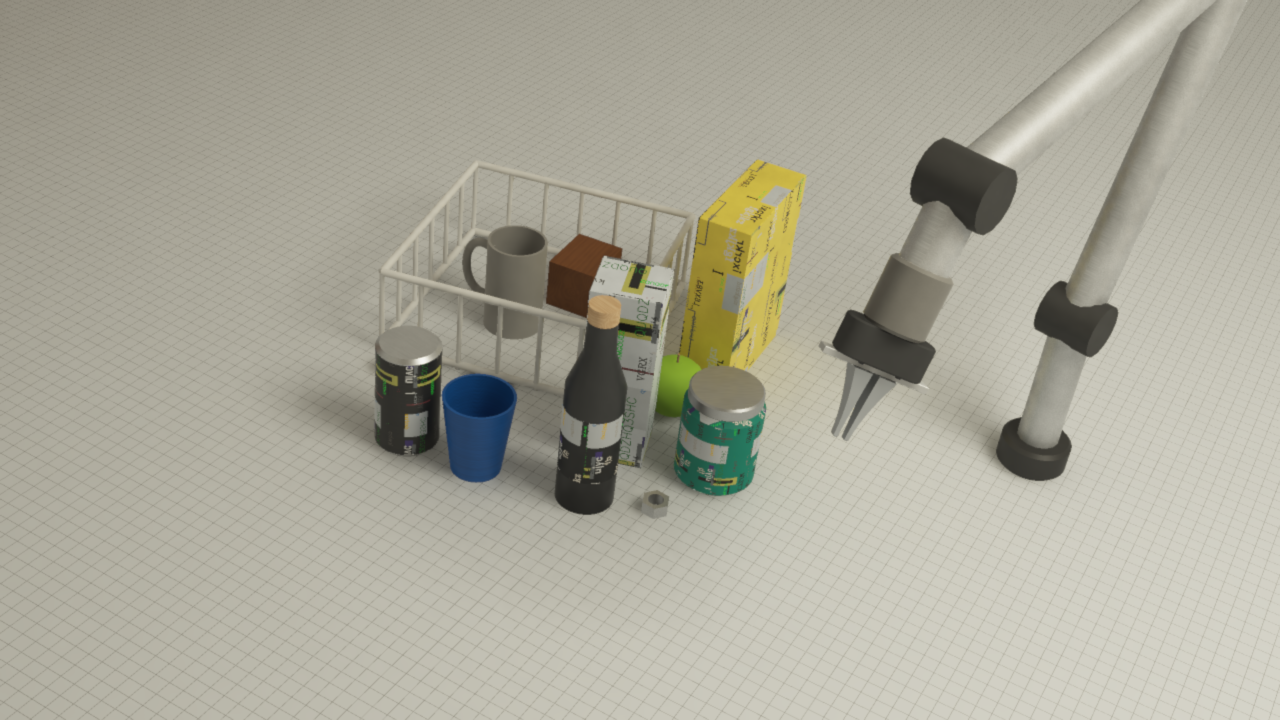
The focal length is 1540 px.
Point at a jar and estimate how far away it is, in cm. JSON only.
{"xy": [720, 430], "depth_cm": 151.1}
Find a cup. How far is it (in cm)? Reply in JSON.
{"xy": [477, 435], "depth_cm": 149.9}
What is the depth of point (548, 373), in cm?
170.7
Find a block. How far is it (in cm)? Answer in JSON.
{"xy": [576, 273], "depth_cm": 177.7}
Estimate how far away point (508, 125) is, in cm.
217.6
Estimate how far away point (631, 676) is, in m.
1.36
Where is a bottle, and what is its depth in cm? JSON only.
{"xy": [592, 416], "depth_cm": 145.1}
